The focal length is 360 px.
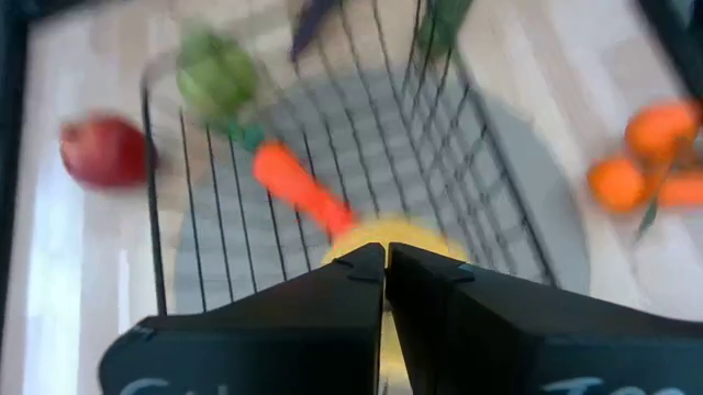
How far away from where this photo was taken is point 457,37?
36.7 cm

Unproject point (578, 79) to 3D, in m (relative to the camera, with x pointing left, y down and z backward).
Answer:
(-0.225, -0.122, -0.354)

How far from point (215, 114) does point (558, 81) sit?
0.35 metres

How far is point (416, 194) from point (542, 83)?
17.8 centimetres

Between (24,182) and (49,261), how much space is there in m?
0.12

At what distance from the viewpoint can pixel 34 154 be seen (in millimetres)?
445

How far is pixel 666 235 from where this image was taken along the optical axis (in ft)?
0.97

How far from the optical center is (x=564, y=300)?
0.06m

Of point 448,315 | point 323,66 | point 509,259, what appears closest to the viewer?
point 448,315

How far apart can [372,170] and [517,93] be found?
0.558 feet

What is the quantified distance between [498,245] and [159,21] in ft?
1.61

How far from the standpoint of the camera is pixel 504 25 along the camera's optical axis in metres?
0.38

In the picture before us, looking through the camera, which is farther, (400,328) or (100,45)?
(100,45)

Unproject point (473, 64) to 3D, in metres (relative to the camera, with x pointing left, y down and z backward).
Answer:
(-0.122, -0.140, -0.363)

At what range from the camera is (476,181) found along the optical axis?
0.33 m

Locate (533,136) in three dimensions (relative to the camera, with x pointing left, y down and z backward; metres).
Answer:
(-0.173, -0.063, -0.344)

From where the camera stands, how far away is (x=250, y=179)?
0.36 m

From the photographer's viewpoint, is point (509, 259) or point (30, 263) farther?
point (30, 263)

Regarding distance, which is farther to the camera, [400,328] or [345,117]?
[345,117]

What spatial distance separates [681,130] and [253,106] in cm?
38.5

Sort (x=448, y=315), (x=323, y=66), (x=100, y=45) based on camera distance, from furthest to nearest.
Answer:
1. (x=100, y=45)
2. (x=323, y=66)
3. (x=448, y=315)

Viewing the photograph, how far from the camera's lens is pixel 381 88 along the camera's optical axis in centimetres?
36.3

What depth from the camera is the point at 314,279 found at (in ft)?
0.22
